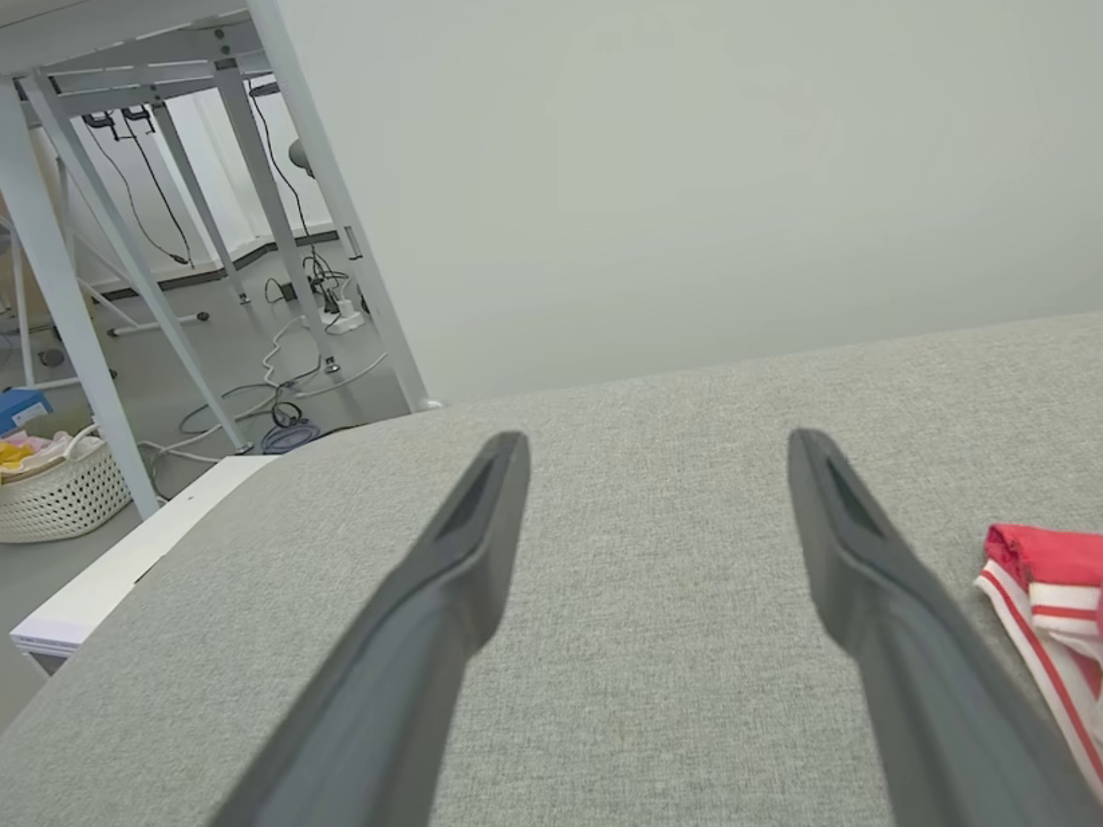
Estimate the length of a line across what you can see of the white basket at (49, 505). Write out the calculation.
Physical size ≈ 12.9 cm
Opposite edges: (31, 474), (68, 536)
Size in pixels = √((68 - 31)² + (536 - 474)²) = 72 px
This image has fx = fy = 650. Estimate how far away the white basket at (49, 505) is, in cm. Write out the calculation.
Depth = focal length · physical size / size in pixels = 650 · 12.9 / 72 = 116.5 cm
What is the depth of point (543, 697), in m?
0.249
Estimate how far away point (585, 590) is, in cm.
28.9
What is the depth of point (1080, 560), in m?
0.226
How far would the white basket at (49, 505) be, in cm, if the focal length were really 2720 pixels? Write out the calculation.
Depth = focal length · physical size / size in pixels = 2720 · 12.9 / 72 = 487.3 cm
